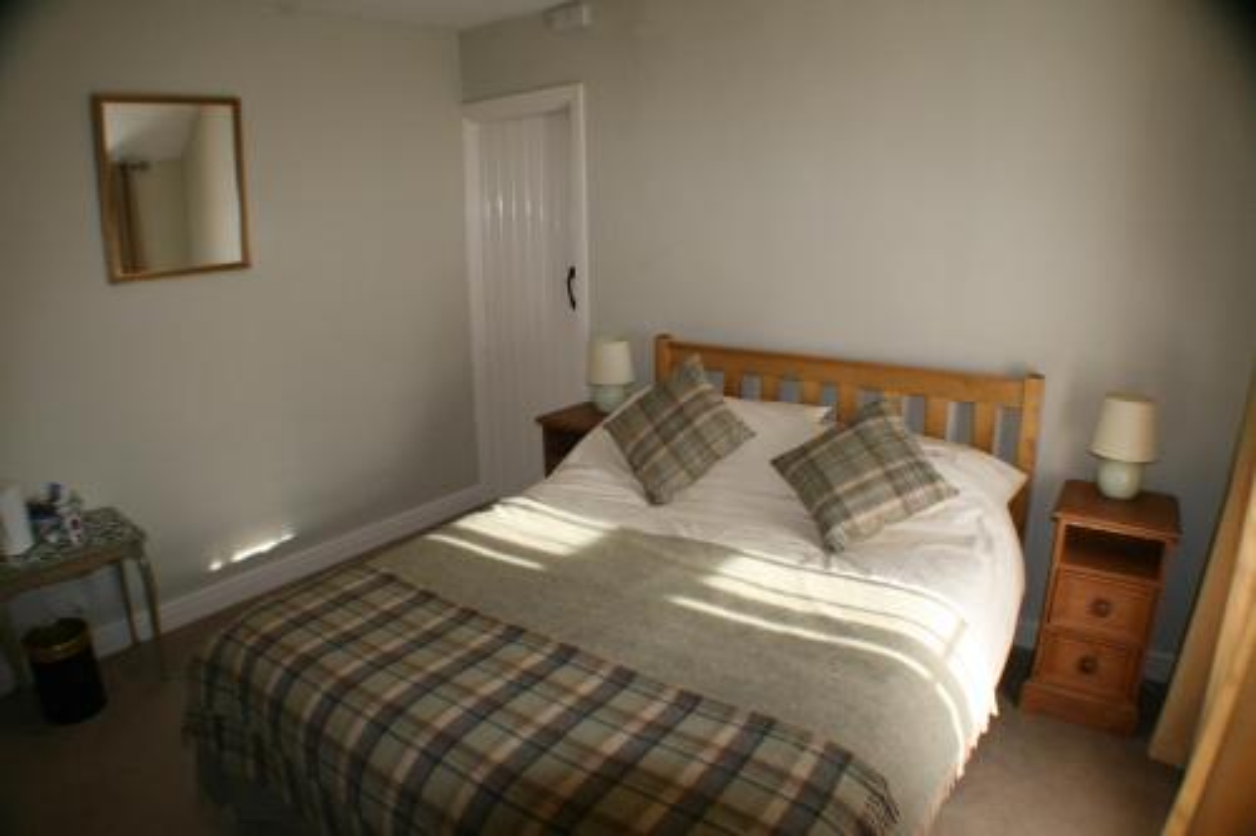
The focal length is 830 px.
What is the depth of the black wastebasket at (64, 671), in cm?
278.3
